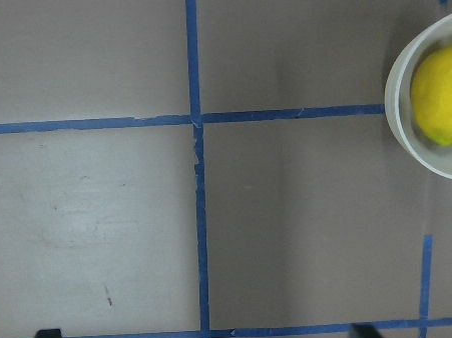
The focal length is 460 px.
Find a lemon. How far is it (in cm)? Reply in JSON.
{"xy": [447, 88], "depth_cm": 40.9}
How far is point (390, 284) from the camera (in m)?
0.50
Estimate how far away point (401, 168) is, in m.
0.48
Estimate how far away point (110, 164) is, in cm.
47.6
